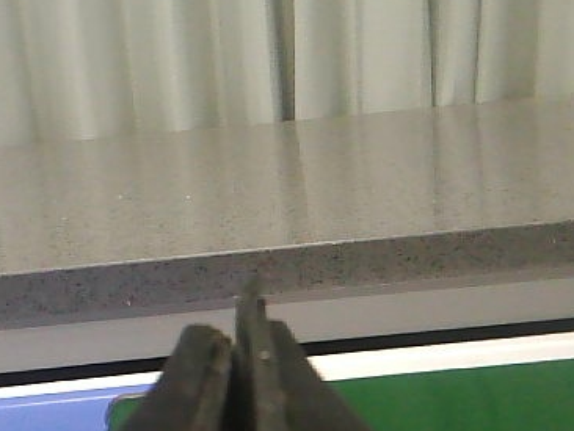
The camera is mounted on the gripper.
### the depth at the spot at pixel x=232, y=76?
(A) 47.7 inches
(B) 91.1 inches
A

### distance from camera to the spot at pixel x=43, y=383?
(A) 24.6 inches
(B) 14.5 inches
A

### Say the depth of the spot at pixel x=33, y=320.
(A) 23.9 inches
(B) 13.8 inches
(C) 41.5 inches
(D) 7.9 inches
A

